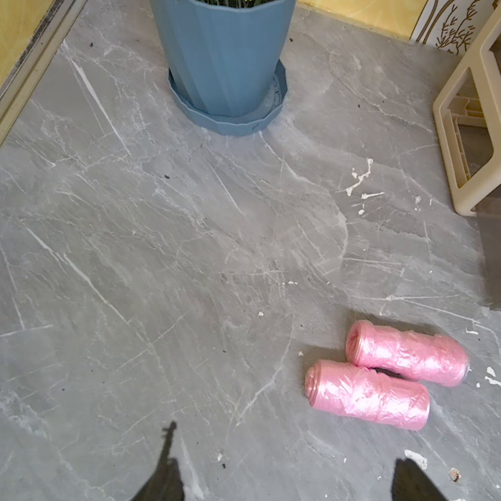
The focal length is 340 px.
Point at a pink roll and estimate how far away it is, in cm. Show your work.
Position in the image: (347, 389)
Opposite edges: (305, 380), (428, 410)
Size in the image = √((428 − 305)² + (410 − 380)²) = 127 px
True size ≈ 10.3 cm
Distance = focal length × true size ÷ size in the image = 340 × 10.3 ÷ 127 = 27.6 cm
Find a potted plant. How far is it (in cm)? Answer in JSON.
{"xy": [224, 25], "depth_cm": 27.3}
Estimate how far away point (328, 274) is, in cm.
34.5
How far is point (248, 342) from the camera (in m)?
0.308
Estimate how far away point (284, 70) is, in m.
0.401
